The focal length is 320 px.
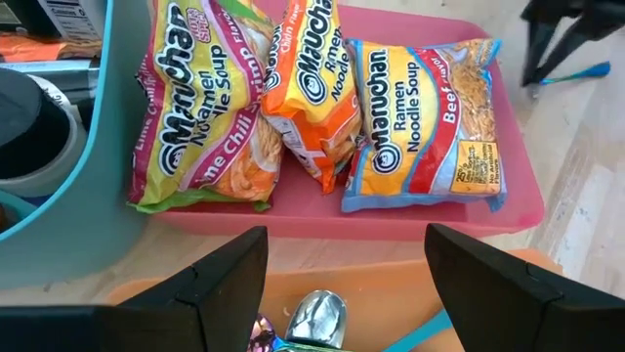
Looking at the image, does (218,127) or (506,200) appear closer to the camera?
(218,127)

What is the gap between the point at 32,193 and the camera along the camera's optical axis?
0.499 ft

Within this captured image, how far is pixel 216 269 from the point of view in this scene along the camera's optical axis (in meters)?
0.073

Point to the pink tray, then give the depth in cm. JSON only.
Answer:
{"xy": [523, 199], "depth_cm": 21.5}

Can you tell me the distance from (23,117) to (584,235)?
0.397 meters

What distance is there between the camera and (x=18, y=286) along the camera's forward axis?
18.9 centimetres

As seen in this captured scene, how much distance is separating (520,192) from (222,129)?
20.4 cm

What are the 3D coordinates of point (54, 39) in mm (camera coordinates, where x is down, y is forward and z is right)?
(-113, 253, -211)

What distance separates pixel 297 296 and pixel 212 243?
0.072 metres

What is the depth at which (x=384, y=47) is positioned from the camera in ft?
0.789

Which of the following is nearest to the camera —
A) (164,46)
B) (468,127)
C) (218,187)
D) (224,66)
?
(164,46)

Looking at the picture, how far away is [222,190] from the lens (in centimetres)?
20.1

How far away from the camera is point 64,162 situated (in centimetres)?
15.0

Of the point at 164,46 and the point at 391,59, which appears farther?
the point at 391,59

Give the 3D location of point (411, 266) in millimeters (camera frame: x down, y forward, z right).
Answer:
(49, 179, 55)

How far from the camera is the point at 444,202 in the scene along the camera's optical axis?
26.1 cm

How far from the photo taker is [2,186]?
0.143m

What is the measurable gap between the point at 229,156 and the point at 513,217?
0.641 feet
